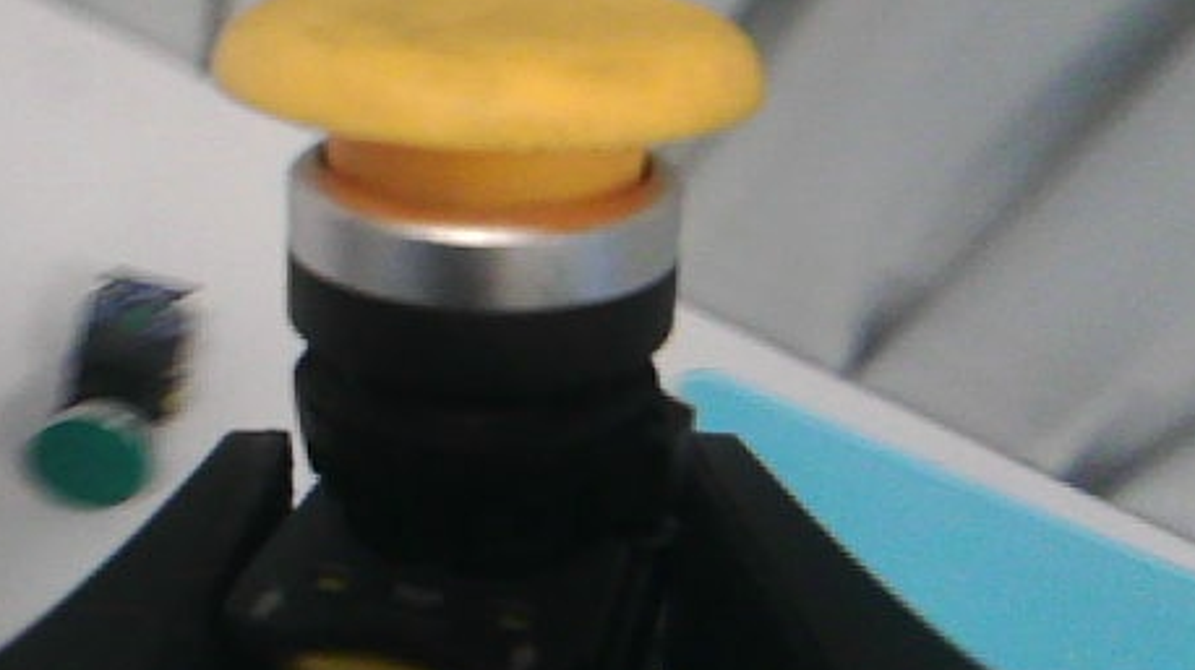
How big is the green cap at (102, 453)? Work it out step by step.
Actual span: about 3.7 cm
Endpoints: (30, 453), (147, 453)
Apparent span = 147 - 30 = 117 px
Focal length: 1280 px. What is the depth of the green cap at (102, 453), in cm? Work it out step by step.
Distance = focal length * actual span / apparent span = 1280 * 3.7 / 117 = 40.5 cm
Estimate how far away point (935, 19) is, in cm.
44.3
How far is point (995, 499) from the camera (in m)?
0.411
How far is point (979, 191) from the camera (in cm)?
51.6
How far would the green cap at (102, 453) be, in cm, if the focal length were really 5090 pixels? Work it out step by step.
Distance = focal length * actual span / apparent span = 5090 * 3.7 / 117 = 161.0 cm
